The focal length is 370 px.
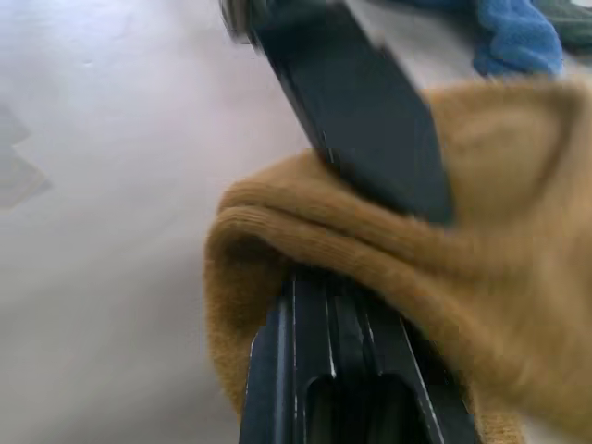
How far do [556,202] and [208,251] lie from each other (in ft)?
0.240

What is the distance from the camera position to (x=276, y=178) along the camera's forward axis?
7.3 cm

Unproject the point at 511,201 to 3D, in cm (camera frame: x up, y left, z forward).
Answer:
(0.4, -4.5, 7.4)

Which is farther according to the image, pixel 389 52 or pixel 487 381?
pixel 389 52

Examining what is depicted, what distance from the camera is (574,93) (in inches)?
3.67

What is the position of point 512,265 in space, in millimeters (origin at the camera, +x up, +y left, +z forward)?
(-7, -38, 62)

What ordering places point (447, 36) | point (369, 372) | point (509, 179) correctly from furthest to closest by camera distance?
point (447, 36) → point (509, 179) → point (369, 372)

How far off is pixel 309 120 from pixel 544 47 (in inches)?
7.22

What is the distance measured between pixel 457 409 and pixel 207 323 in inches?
2.21

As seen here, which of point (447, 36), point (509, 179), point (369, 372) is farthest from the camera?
point (447, 36)

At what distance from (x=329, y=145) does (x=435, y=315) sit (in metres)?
0.039

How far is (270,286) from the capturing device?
0.275ft

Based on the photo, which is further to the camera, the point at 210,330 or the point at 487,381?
the point at 210,330

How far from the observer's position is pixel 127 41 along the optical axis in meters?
0.162

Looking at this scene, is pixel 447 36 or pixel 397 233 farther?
pixel 447 36

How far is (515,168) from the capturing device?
8.0 centimetres

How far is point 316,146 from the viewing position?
8.0 cm

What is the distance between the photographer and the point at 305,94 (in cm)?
8.6

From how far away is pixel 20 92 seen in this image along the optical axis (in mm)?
135

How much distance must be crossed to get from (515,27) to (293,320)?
214 millimetres

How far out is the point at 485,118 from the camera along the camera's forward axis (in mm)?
93

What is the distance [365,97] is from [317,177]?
0.028 m

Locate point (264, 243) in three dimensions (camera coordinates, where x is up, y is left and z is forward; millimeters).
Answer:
(-4, 5, 78)
